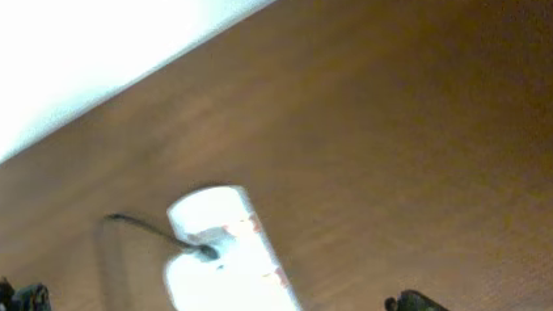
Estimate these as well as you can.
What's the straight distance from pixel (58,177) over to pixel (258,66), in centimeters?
Around 26.9 cm.

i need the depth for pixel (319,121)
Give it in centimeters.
Around 44.1 cm.

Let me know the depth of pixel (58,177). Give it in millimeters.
Around 475 mm.

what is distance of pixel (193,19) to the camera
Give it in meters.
Around 0.489 m.

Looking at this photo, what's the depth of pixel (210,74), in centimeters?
Around 49.2 cm.

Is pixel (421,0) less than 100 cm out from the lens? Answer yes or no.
Yes.

